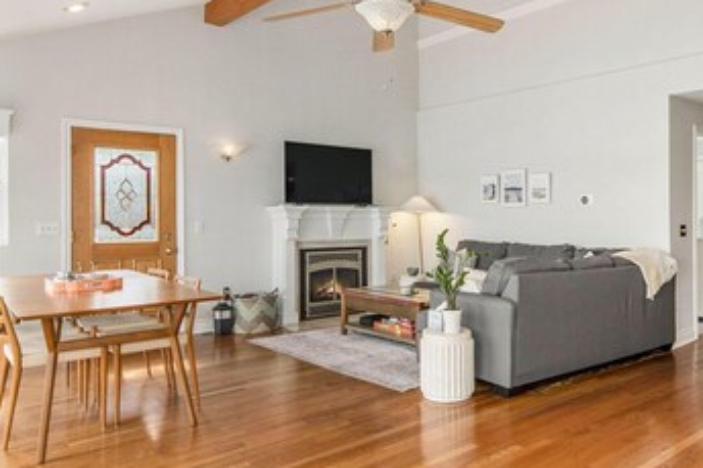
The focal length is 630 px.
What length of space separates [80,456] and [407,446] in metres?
1.65

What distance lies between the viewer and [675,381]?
4403mm

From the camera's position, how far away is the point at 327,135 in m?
7.66

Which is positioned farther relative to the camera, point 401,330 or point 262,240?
point 262,240

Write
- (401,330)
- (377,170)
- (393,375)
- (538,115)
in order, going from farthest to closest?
(377,170), (538,115), (401,330), (393,375)

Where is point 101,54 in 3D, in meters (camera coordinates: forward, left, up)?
(6.19, 2.29, 1.69)

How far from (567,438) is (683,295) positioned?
9.99 feet

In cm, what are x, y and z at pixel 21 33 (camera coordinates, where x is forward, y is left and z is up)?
(570, 275, 170)

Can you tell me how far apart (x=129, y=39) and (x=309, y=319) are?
3423 millimetres

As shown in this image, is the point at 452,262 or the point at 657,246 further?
the point at 452,262

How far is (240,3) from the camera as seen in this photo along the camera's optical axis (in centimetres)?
608

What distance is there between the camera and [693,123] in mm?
5670

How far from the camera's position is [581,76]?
6229 millimetres

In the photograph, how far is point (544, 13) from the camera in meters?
6.58

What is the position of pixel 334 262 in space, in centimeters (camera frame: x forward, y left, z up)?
(758, 17, -33)

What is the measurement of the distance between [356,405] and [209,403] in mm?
962

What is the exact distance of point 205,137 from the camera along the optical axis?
681cm

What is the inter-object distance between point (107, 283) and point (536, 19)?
5.06 meters

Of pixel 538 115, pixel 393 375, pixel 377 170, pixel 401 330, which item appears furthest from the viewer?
pixel 377 170

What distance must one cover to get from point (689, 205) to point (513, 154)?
2.05 meters

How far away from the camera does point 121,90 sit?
632cm

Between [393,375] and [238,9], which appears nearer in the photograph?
[393,375]

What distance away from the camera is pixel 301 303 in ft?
24.0
